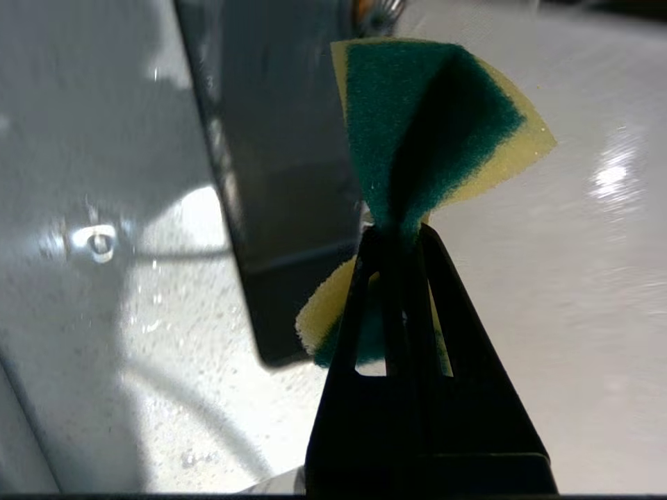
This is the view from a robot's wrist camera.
- pixel (272, 374) z-depth (cm): 36.3
- pixel (29, 114) z-depth (cm): 28.0
- pixel (195, 376) z-depth (cm): 34.6
- pixel (16, 215) z-depth (cm): 28.9
- pixel (237, 212) z-depth (cm): 33.7
- pixel (171, 25) z-depth (cm): 29.6
- pixel (196, 453) depth estimate (cm): 35.4
- distance between pixel (29, 114) and pixel (16, 215) (cm): 6.2
